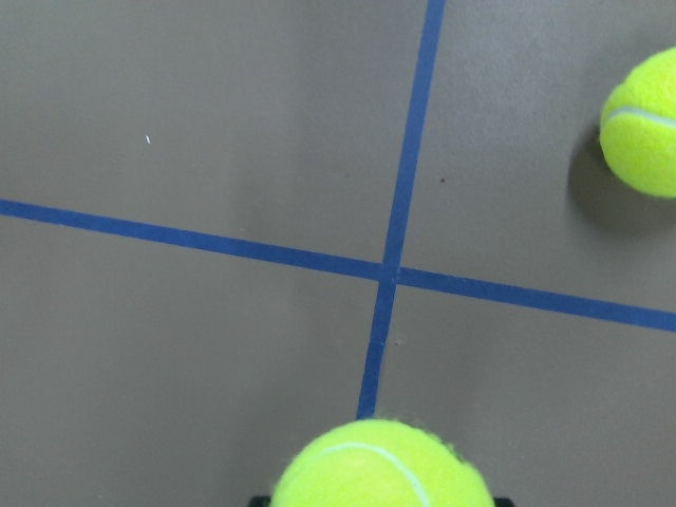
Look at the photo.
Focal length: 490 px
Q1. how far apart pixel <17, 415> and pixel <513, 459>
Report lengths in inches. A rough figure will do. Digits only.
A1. 13

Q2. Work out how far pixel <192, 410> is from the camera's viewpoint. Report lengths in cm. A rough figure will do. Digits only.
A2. 32

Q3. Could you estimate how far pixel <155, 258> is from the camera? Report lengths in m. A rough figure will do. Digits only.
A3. 0.33

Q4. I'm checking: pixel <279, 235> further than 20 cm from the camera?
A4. yes

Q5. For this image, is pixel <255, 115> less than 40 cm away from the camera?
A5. yes

